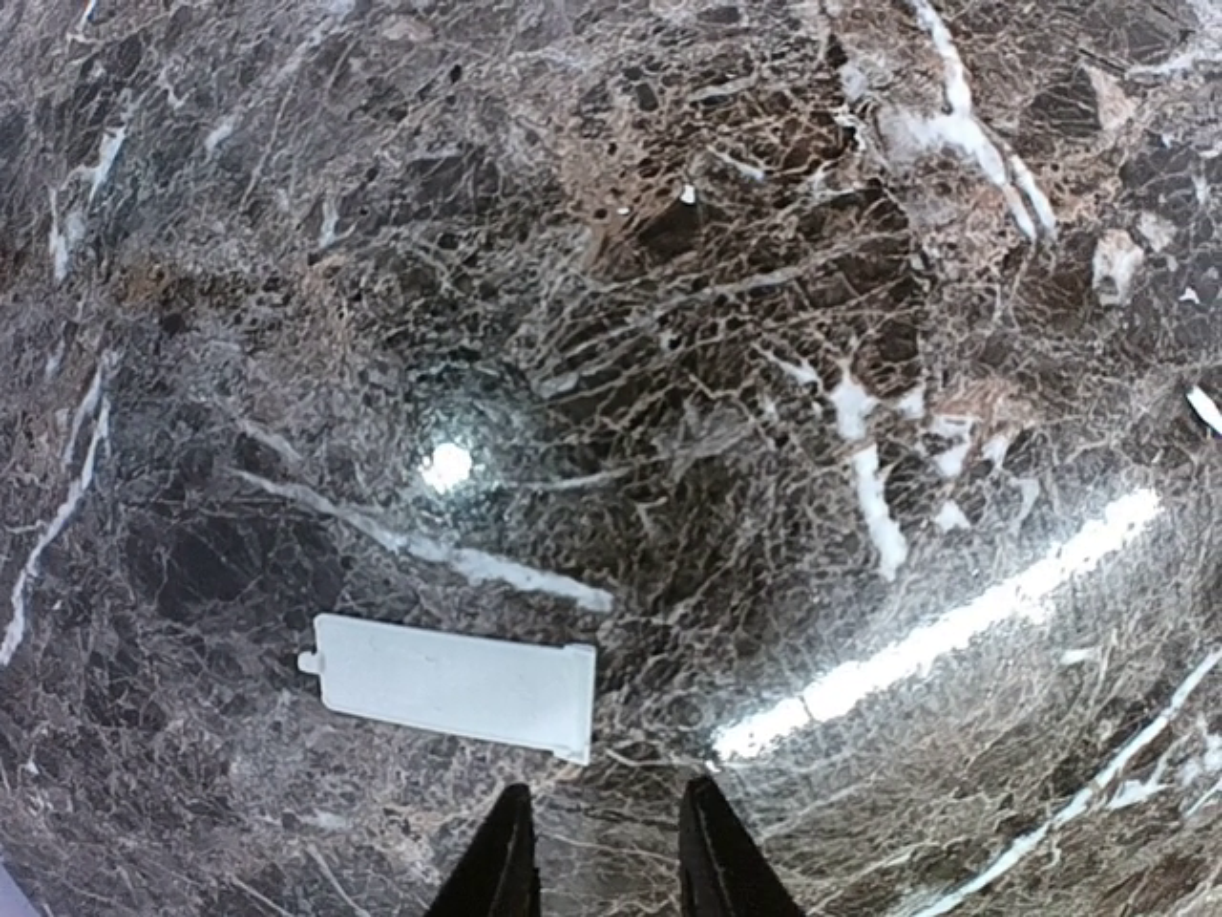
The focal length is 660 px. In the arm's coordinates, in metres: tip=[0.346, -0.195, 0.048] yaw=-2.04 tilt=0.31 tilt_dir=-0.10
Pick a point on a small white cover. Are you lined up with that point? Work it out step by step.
Small white cover: at (506, 692)
Spot straight below the gripper: (628, 709)
Offset right in the image ≈ -0.025 m
Offset up in the image ≈ 0.003 m
Image right, in the arm's axes = (cos(yaw), sin(yaw)) = (cos(-2.04), sin(-2.04)) = (-0.452, -0.892)
Image up, in the arm's axes = (-sin(yaw), cos(yaw)) = (0.892, -0.452)
Move = offset right × image right + offset up × image up = -0.025 × (-0.452, -0.892) + 0.003 × (0.892, -0.452) = (0.014, 0.021) m
New position = tip + move = (0.346, -0.195) + (0.014, 0.021) = (0.360, -0.174) m
Distance to move = √(0.014² + 0.021²) = 0.025 m
Lined up (within 0.02 m)? 0.025 ≥ 0.02, so no
